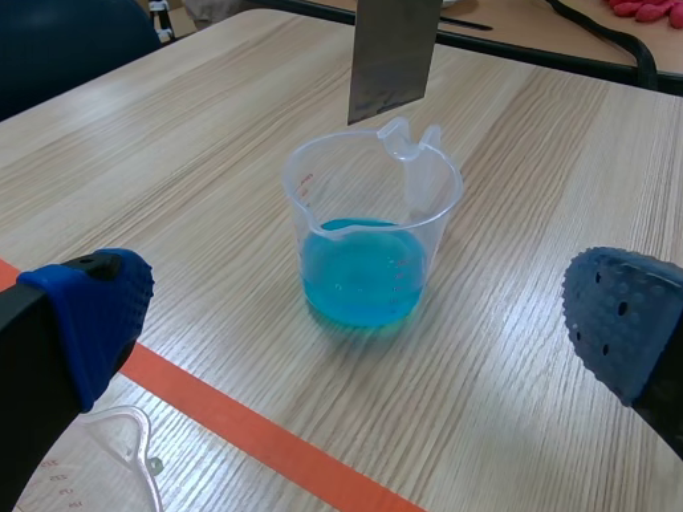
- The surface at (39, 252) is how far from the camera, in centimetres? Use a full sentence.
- The distance from the camera to the surface at (39, 252) is 34.6 cm.
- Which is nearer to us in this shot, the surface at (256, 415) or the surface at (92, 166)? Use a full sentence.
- Weighing the surface at (256, 415) against the surface at (92, 166) for camera distance, the nearer is the surface at (256, 415).
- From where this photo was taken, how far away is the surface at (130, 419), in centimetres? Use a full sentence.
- From where the picture was taken, the surface at (130, 419) is about 25.8 cm away.
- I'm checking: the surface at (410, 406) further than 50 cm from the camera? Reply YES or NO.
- NO.
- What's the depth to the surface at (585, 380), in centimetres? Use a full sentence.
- The surface at (585, 380) is at a depth of 28.8 cm.
